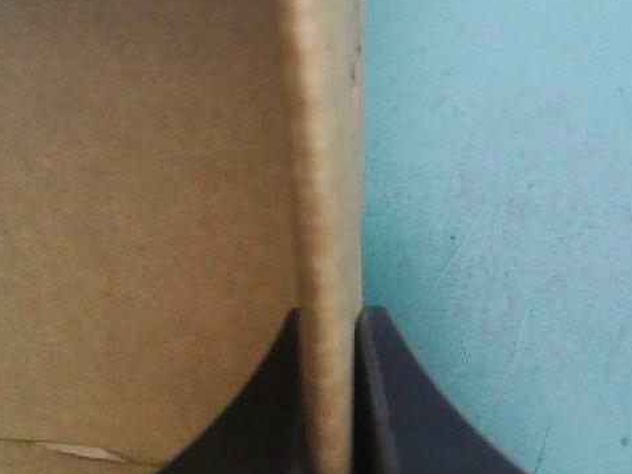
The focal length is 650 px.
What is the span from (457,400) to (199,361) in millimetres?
167

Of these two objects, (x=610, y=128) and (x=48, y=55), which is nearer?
(x=48, y=55)

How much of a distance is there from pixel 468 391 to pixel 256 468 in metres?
0.256

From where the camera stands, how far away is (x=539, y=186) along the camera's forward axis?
32.8 cm

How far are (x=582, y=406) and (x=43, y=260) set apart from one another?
0.240 metres

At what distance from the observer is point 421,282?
32.8cm

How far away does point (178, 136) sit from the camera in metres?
0.161

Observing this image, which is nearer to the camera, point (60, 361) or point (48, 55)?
point (48, 55)

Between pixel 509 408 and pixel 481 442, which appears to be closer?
pixel 481 442

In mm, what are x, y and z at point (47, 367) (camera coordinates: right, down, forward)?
(-75, 36, 189)

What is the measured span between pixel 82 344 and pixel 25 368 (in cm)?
1.9

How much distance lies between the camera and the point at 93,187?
16.9 centimetres

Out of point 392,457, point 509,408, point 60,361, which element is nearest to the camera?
point 392,457

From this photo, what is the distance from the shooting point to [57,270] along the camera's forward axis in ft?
0.587

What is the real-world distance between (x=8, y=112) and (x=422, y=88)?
23.5cm

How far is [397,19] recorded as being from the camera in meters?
0.364

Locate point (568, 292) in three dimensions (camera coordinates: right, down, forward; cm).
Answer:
(12.1, 2.6, 31.5)

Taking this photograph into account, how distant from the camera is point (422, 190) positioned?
0.339 meters

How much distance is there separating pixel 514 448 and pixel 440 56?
0.661 ft

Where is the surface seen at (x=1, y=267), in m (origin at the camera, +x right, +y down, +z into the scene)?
(-0.084, 0.008, 0.181)

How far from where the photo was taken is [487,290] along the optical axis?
0.321 meters

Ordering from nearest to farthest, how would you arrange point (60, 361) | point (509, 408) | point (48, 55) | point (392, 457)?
point (392, 457) → point (48, 55) → point (60, 361) → point (509, 408)

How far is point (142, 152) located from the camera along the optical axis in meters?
0.164
